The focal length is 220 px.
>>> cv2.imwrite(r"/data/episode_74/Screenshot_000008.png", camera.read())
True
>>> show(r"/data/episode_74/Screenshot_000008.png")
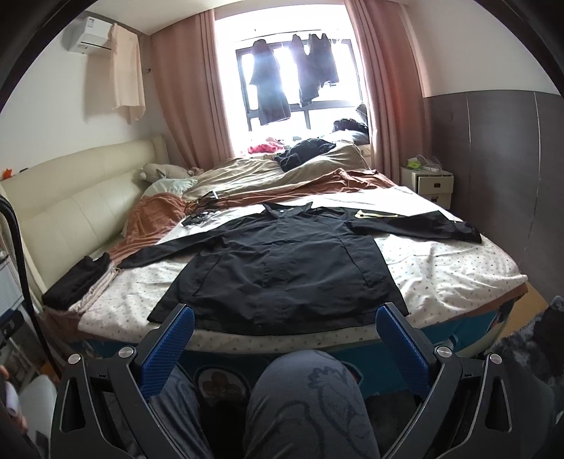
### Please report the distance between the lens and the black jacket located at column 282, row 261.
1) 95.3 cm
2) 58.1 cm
2)

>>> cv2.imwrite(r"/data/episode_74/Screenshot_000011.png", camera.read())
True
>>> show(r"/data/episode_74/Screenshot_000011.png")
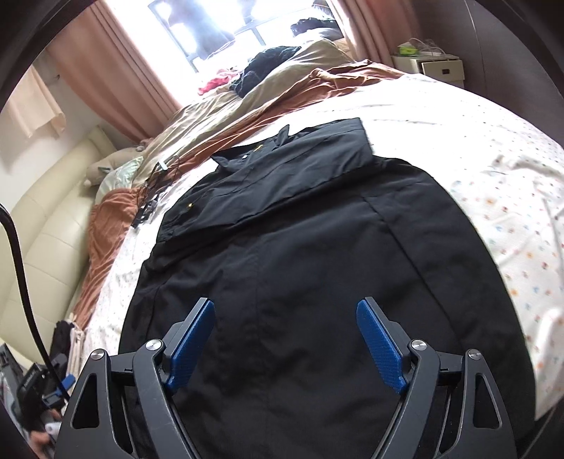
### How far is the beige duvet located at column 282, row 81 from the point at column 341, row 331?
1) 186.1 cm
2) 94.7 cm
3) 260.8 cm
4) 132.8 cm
2)

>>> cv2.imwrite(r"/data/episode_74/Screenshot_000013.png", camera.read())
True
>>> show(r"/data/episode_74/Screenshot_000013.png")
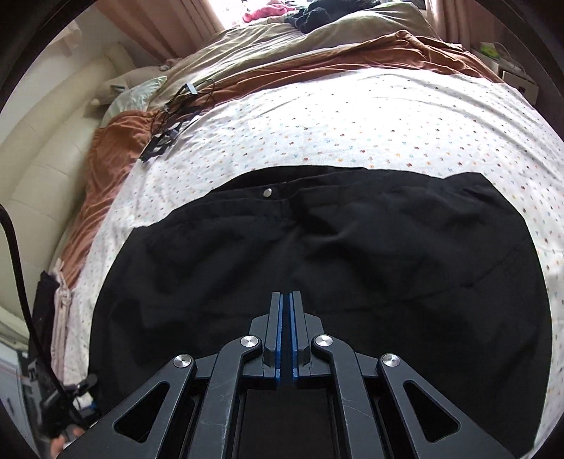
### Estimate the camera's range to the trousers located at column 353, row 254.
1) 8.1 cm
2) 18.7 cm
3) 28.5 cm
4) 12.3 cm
2)

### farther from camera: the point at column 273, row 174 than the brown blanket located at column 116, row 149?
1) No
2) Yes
1)

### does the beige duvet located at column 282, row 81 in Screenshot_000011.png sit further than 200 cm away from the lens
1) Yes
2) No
2)

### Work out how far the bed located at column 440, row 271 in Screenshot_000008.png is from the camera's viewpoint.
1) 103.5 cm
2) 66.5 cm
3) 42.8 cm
3)

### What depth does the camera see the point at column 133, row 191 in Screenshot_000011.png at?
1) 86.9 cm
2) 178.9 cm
1)

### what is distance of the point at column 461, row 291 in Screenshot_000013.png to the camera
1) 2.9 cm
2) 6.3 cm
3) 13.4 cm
3)

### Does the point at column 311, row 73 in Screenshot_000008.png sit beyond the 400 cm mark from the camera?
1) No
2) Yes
1)

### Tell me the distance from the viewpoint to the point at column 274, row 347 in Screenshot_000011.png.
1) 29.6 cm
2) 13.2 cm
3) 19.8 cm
3)

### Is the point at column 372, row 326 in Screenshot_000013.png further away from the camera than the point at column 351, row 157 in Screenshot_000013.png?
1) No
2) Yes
1)

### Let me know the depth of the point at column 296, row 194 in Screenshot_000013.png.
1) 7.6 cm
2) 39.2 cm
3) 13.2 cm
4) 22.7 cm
4)

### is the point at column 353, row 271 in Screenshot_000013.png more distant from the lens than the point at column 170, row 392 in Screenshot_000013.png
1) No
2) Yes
2)

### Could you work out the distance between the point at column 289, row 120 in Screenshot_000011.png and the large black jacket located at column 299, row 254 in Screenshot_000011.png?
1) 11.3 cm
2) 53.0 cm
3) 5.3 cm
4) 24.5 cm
2)

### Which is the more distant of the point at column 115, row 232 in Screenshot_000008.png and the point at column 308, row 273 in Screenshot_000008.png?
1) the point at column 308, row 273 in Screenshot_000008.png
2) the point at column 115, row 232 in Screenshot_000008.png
2)

